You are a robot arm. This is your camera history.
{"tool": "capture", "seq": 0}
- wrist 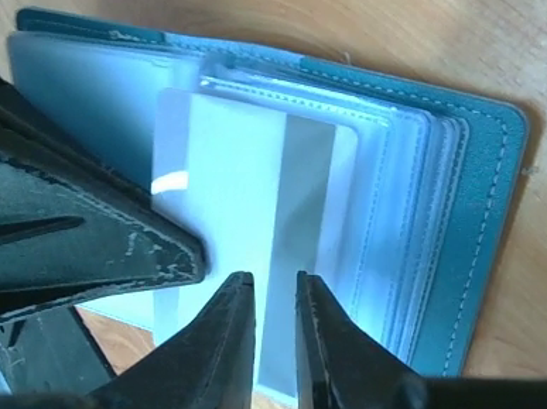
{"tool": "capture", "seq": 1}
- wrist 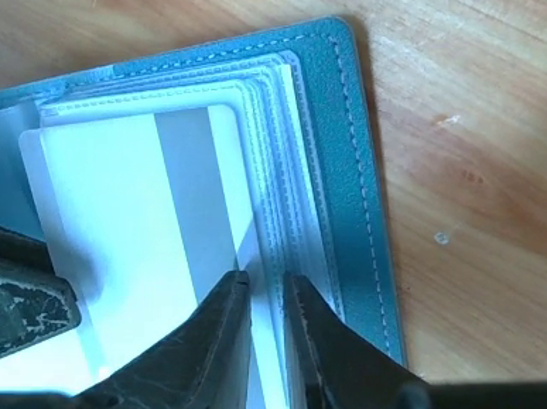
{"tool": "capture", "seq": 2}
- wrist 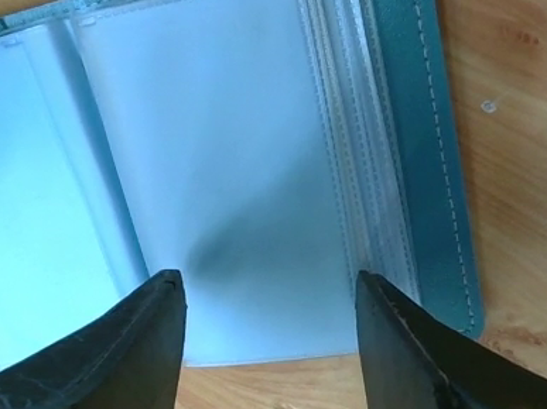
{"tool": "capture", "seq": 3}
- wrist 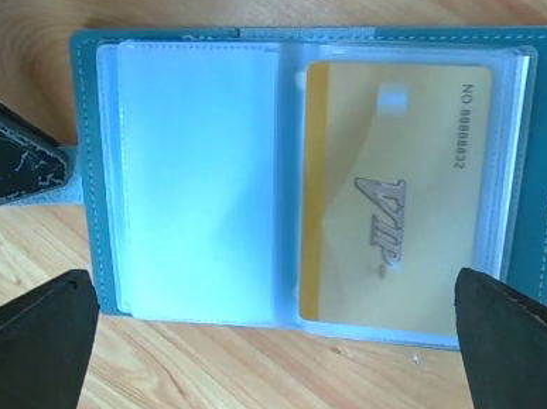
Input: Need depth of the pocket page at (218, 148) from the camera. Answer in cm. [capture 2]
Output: 14.3
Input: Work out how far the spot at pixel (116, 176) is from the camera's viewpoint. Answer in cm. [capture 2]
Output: 15.5
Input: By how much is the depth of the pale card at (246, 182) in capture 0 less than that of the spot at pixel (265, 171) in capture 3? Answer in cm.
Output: 3.8
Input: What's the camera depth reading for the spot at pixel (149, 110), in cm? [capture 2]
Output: 14.3
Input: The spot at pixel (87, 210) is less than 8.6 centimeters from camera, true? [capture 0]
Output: Nope.
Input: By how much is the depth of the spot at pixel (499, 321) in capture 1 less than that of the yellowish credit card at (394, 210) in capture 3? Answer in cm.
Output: 5.4
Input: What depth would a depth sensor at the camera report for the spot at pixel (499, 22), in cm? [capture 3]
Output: 17.7
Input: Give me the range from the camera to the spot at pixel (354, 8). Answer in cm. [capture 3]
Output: 18.7
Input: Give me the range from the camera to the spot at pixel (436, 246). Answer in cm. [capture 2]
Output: 14.5
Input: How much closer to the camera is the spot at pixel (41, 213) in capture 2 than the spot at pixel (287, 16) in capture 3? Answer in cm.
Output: 2.8
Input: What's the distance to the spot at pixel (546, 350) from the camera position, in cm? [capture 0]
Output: 13.6
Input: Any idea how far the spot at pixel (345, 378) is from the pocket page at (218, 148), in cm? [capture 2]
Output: 7.6
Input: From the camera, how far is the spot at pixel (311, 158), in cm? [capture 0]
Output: 14.7
